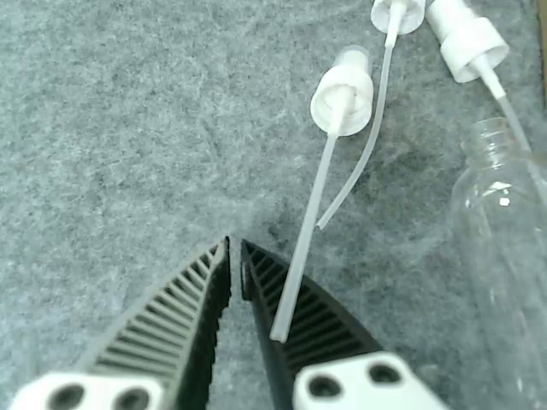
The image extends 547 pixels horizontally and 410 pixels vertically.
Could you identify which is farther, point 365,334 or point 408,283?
point 408,283

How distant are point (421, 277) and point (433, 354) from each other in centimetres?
2.7

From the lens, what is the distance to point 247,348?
5.41 inches

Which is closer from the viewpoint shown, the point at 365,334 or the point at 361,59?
the point at 365,334

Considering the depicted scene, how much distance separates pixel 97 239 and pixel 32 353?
45 millimetres

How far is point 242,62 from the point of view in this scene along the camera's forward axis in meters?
0.166

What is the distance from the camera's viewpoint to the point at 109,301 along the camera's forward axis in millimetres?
142

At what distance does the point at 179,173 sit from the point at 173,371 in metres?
0.088

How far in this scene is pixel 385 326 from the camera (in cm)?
13.9

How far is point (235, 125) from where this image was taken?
0.158 metres

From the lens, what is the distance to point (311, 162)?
154mm

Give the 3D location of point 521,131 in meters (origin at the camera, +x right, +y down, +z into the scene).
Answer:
(0.100, -0.031, 0.156)

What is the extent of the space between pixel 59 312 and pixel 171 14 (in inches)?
5.21

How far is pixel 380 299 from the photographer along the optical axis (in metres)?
0.141

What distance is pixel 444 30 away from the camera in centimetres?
16.1

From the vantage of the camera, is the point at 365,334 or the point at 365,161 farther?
the point at 365,161

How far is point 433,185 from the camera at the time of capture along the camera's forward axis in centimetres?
15.1

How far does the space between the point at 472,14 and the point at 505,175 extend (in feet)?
0.218

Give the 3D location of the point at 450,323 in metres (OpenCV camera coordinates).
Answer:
(0.064, 0.041, 0.139)

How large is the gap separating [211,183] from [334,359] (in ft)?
0.291

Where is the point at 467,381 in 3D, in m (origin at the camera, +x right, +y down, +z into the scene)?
(0.067, 0.060, 0.134)
